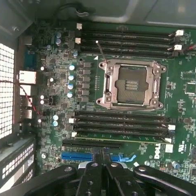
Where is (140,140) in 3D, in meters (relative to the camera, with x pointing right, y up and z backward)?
(0.066, -0.067, -0.253)

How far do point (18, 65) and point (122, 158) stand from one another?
0.203m

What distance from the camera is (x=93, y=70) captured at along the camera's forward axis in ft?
0.813

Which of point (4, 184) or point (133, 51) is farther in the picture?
point (133, 51)

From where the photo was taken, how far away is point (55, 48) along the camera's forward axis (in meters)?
0.246

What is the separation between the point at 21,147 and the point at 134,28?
232 mm

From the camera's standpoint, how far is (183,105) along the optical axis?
253mm

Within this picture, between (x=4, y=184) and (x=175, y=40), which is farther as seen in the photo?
(x=175, y=40)

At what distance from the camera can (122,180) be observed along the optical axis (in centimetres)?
8.4

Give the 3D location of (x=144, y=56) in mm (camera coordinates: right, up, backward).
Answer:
(71, 64, -247)

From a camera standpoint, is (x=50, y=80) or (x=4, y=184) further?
(x=50, y=80)

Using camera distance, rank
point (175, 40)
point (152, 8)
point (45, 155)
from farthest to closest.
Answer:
1. point (45, 155)
2. point (175, 40)
3. point (152, 8)

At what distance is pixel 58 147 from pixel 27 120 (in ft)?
0.210

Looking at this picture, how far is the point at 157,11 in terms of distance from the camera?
0.681 ft

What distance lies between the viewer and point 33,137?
0.795 feet

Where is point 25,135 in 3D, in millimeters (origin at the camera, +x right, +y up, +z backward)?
(-111, -58, -240)

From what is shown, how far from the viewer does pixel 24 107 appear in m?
0.236

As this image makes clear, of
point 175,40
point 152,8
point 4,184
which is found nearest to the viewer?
point 4,184

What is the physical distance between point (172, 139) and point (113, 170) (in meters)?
0.193

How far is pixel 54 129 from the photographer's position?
9.91 inches

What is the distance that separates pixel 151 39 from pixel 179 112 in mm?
120

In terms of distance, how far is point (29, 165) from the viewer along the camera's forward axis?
0.753ft
